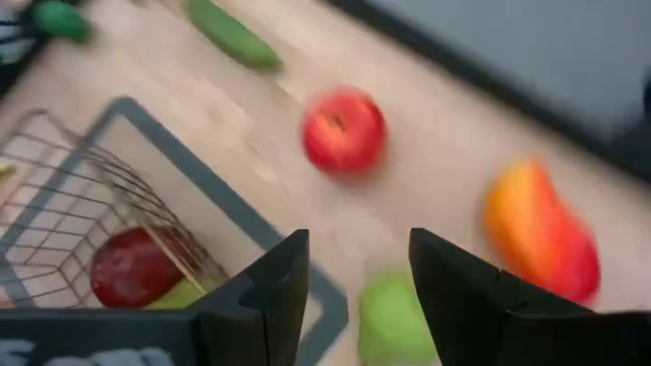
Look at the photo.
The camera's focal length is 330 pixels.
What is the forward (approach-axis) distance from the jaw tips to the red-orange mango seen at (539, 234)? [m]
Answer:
~0.116 meters
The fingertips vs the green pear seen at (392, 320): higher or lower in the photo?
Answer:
Higher
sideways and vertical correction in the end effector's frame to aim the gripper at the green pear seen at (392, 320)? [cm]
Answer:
Right 3.8 centimeters; down 12.5 centimeters
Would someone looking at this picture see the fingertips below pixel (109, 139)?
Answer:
Yep
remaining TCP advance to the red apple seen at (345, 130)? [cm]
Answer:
~17.7 centimeters
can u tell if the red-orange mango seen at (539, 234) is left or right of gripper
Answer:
Right
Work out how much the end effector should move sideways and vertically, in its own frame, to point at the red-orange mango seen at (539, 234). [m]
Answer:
Right 0.146 meters; down 0.062 meters
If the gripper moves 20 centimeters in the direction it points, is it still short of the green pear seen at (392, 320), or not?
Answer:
Nope
